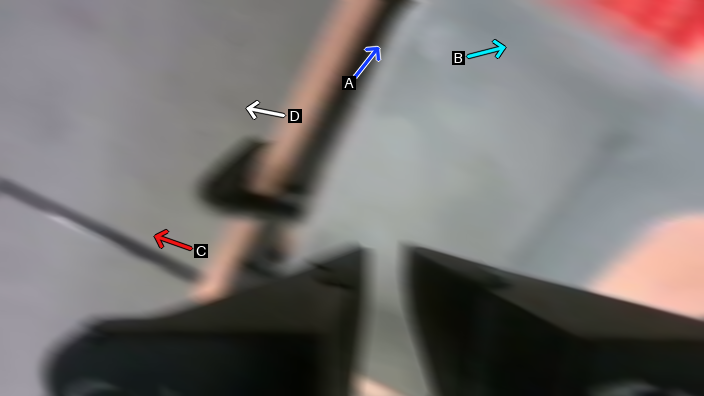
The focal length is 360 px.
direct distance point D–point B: 33.4 inches
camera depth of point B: 8.5 inches
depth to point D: 37.8 inches
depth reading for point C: 45.4 inches
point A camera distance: 8.7 inches
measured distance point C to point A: 45.7 inches
